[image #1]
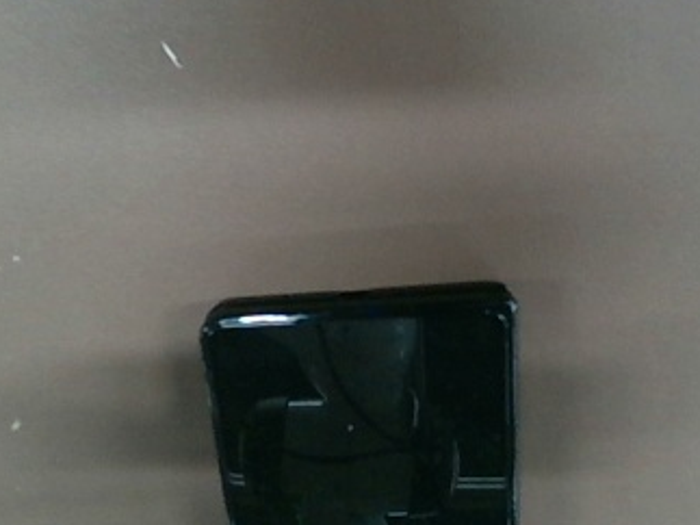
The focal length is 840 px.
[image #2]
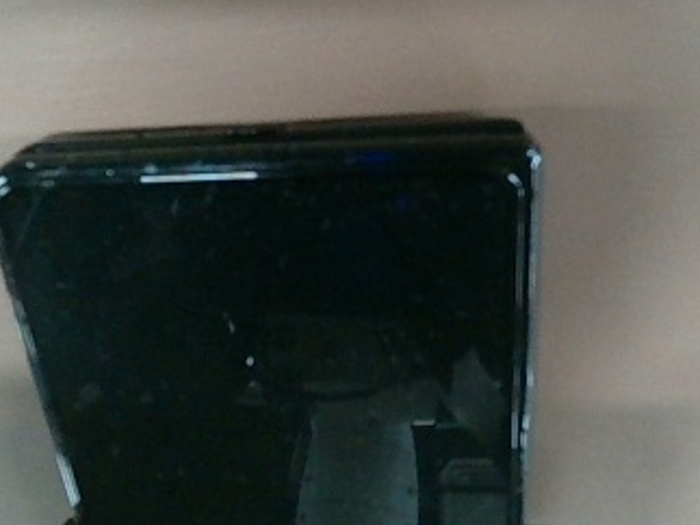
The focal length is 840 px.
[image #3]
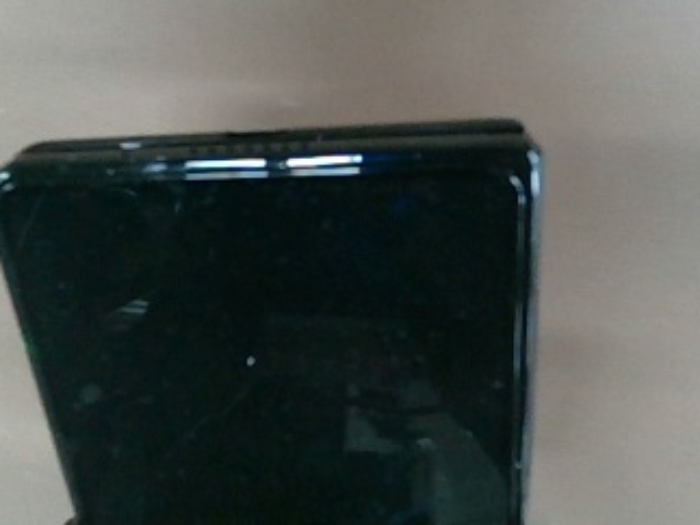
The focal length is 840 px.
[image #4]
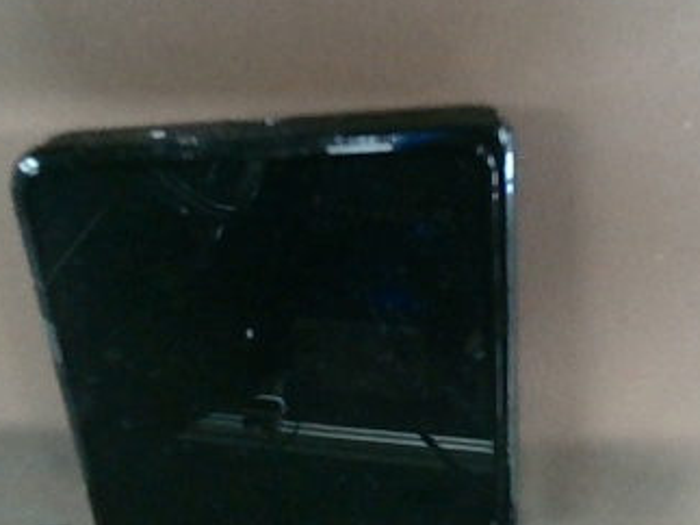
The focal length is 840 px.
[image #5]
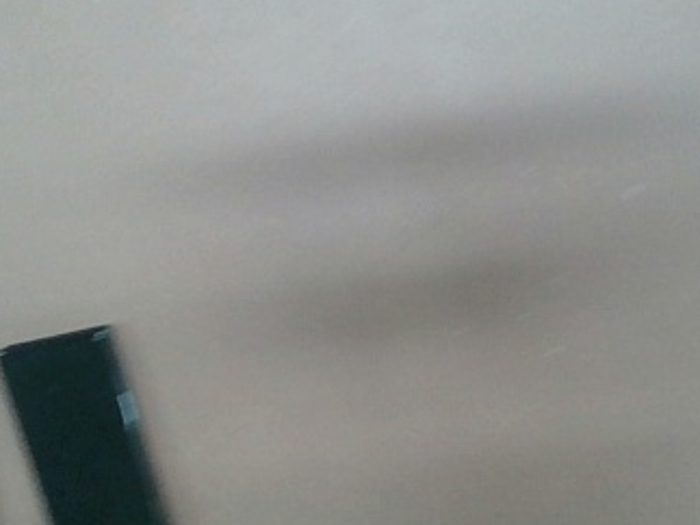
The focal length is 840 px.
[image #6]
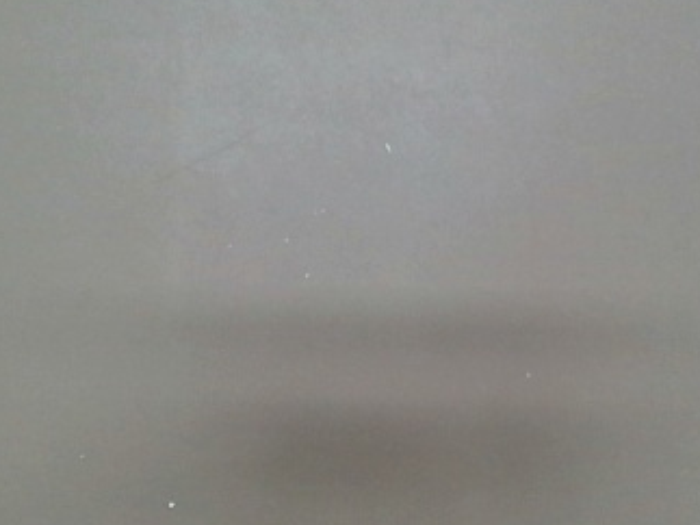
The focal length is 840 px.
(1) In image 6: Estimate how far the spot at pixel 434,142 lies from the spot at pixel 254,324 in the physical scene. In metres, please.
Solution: 0.171 m or so.
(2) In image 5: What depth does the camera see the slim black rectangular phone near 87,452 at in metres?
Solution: I'd say 0.512 m.
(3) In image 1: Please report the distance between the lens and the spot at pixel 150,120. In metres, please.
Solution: Maybe 0.182 m.
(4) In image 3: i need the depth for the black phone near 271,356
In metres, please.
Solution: Roughly 0.118 m from the viewpoint.
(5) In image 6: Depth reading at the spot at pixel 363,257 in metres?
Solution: About 0.562 m.
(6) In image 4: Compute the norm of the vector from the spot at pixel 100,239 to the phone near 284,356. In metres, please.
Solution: Best guess: 0.031 m.
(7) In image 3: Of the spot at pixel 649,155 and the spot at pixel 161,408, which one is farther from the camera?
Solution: I'd go with the spot at pixel 649,155.
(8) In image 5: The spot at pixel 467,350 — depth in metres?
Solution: 0.483 m or so.
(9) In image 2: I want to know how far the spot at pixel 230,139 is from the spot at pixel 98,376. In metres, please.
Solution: They're about 0.041 m apart.
